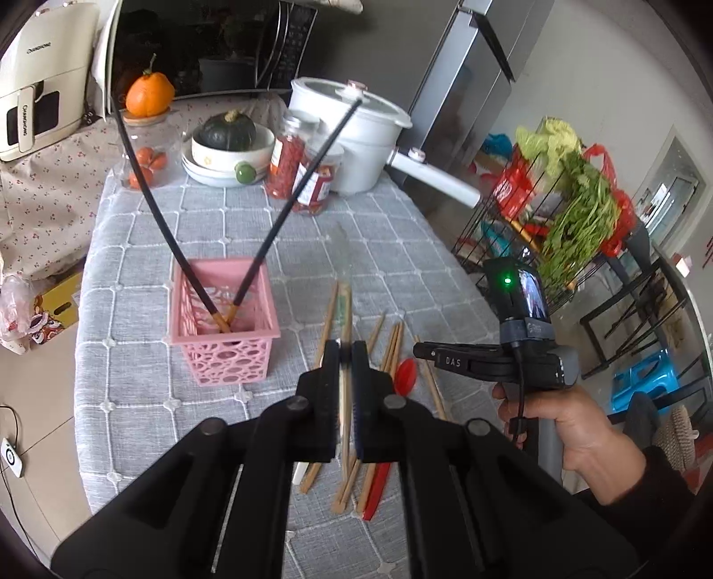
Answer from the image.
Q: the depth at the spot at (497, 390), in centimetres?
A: 18.7 centimetres.
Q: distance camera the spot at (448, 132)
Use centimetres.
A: 70.0 centimetres.
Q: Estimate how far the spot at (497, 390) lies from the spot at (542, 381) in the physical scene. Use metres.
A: 0.048 metres.
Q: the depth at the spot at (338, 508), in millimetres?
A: 180 millimetres.
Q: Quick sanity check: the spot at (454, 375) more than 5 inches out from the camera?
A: Yep.
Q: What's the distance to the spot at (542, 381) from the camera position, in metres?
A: 0.144 metres.
